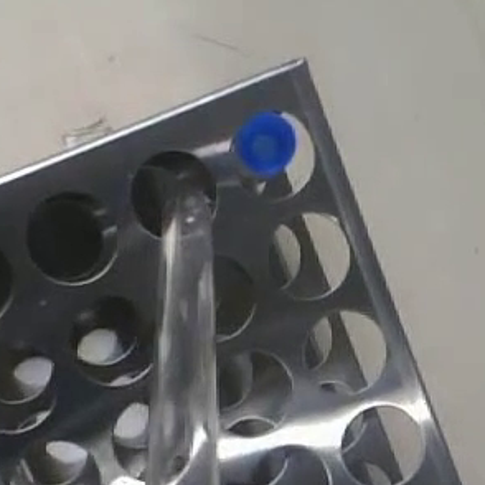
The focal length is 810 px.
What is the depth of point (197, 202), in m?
0.192
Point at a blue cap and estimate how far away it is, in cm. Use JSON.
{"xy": [264, 144], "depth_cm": 16.0}
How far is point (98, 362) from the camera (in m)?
0.191
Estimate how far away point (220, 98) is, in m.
0.190
